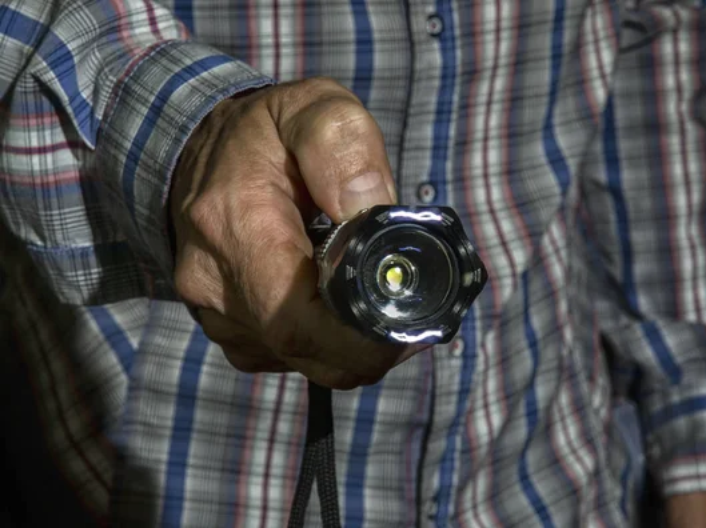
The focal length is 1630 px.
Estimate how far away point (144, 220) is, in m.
0.530
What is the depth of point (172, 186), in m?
0.516
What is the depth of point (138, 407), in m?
0.623
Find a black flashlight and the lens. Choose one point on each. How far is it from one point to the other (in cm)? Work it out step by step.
Black flashlight: at (399, 272), depth ≈ 45.9 cm
Lens: at (407, 272), depth ≈ 45.8 cm
Difference in the image plane ≈ 0.2 cm
Depth difference = 45.9 - 45.8 = 0.1 cm
Straight-line distance = √(difference in the image plane² + depth difference²) = √(0.2² + 0.1²) = 0.2 cm
